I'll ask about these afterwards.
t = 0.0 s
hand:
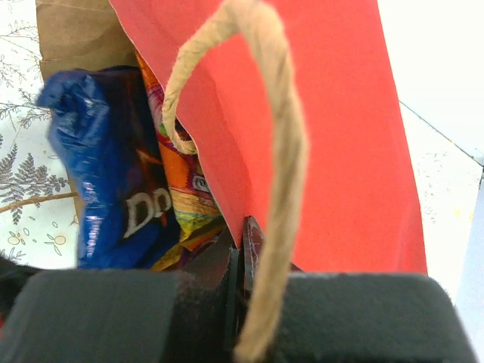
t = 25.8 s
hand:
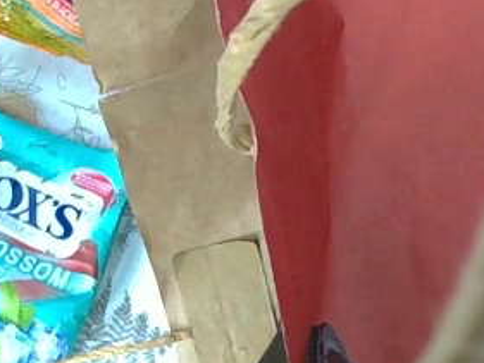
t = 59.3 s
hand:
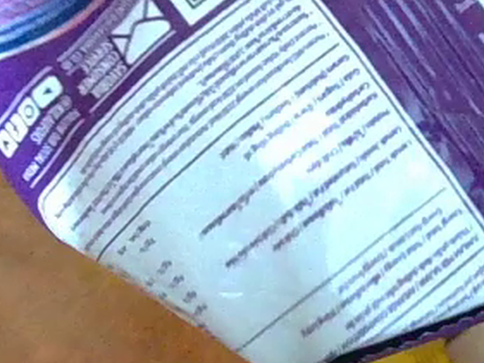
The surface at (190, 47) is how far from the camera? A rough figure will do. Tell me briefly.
115 millimetres or so.

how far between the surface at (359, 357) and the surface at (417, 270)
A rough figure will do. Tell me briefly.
approx 17 millimetres

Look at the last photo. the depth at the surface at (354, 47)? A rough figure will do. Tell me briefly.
110 millimetres.

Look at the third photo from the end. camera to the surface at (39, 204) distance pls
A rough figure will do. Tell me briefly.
257 millimetres from the camera.

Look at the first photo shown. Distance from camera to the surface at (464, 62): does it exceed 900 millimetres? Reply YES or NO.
NO

